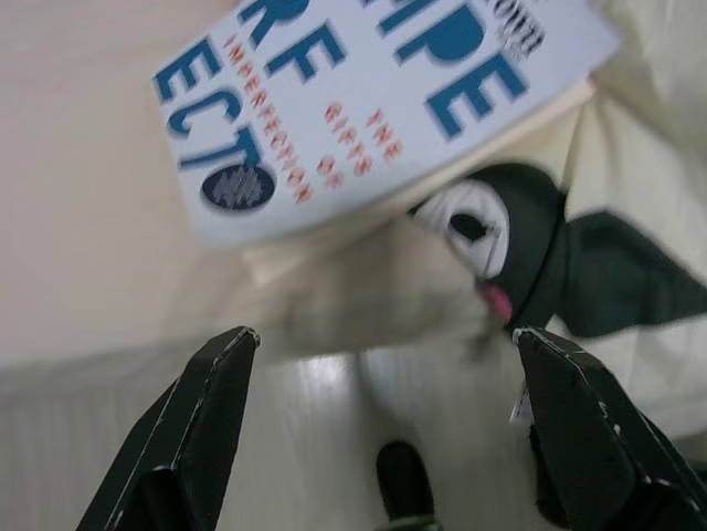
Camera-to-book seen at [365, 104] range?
Roughly 7.4 inches.
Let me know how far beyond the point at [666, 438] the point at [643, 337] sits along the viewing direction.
Roughly 4.9 inches.
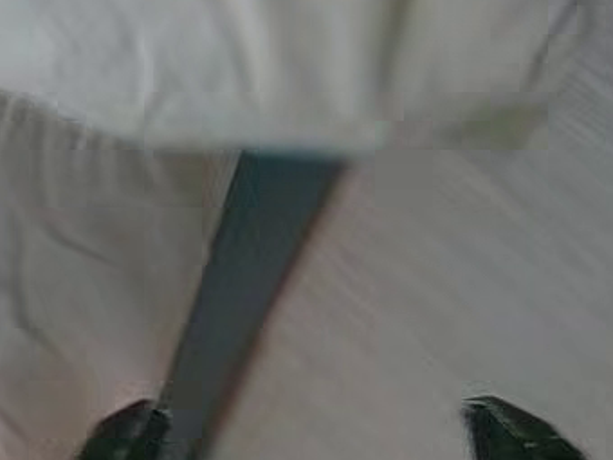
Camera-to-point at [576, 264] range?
Roughly 21.0 inches.
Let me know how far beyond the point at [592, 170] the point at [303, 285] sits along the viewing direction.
Roughly 9.9 inches.
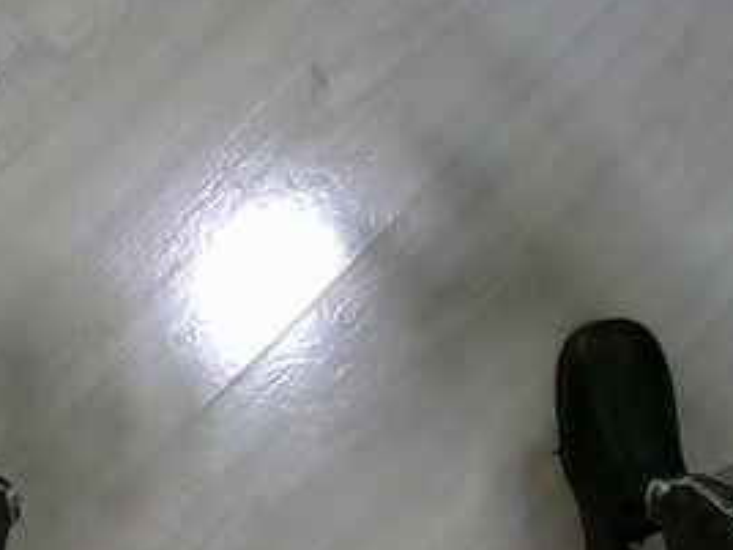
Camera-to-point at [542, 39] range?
Roughly 25.9 inches.
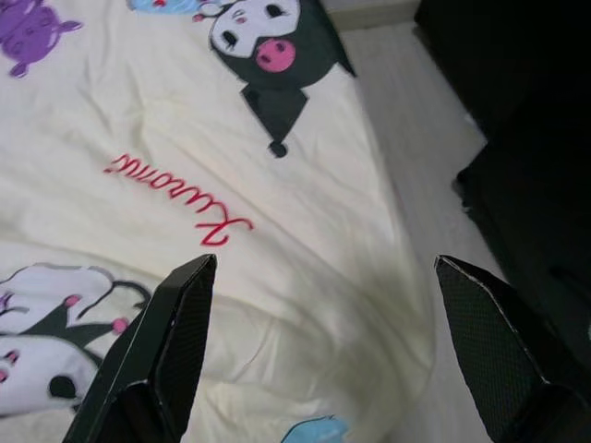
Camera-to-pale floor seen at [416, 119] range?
Roughly 38.5 inches.
